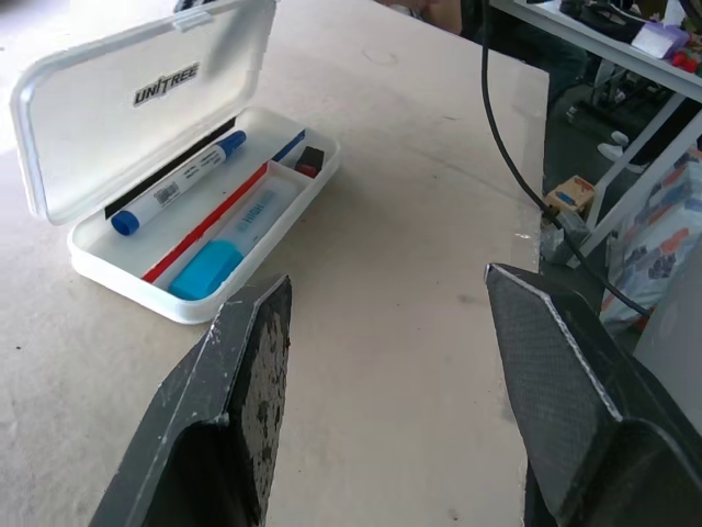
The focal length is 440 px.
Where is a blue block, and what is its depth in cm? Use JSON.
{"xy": [206, 269], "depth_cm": 23.3}
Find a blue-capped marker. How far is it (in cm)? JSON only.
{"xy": [174, 187], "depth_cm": 26.1}
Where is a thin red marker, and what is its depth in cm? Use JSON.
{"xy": [208, 223], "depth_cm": 25.7}
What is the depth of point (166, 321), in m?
0.209
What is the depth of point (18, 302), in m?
0.196
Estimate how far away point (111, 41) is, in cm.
17.0
